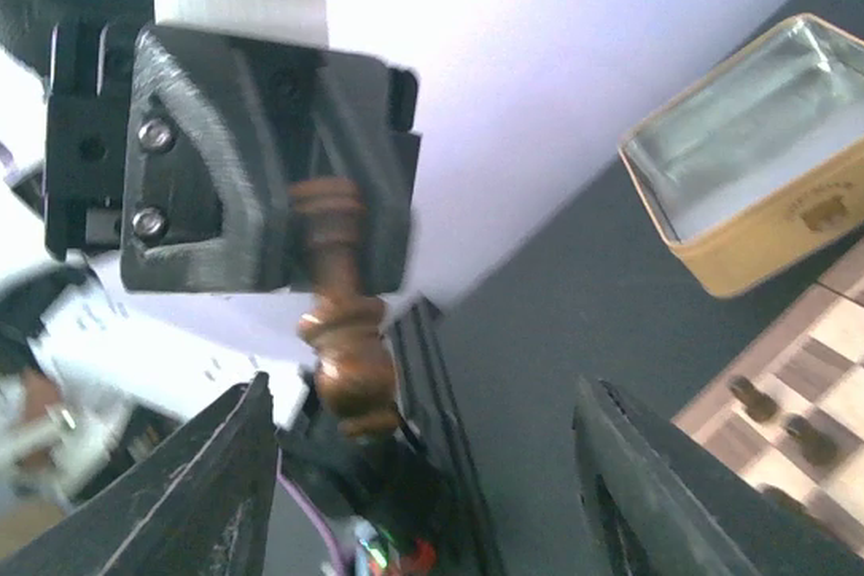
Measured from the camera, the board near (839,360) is 32.0 cm away.
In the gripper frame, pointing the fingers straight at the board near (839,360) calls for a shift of 21.9 cm to the right and 14.5 cm down.
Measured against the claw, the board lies right.
